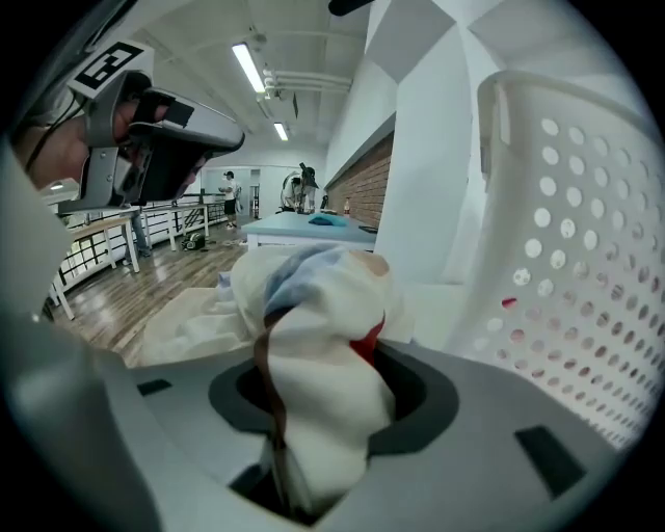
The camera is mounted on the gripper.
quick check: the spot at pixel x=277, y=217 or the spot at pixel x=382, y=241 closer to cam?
Of the spot at pixel x=277, y=217 and the spot at pixel x=382, y=241, the one in front from the camera's view is the spot at pixel x=382, y=241.
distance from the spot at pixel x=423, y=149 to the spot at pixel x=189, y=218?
The spot at pixel x=189, y=218 lies at a distance from the spot at pixel x=423, y=149 of about 5133 millimeters.
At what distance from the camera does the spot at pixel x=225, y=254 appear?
The scene depth at the spot at pixel x=225, y=254 is 2246 millimeters.
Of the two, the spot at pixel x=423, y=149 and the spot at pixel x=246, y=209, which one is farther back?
Measured from the camera, the farther of the spot at pixel x=423, y=149 and the spot at pixel x=246, y=209 is the spot at pixel x=246, y=209.
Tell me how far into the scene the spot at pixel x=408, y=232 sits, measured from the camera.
The depth of the spot at pixel x=408, y=232 is 430 millimeters.
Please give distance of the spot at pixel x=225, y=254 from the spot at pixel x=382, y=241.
The segment joining the spot at pixel x=225, y=254 and the spot at pixel x=382, y=241 has a length of 2496 millimeters.
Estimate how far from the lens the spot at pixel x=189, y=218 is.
From the lens, the spot at pixel x=189, y=218 is about 3334 millimeters away.
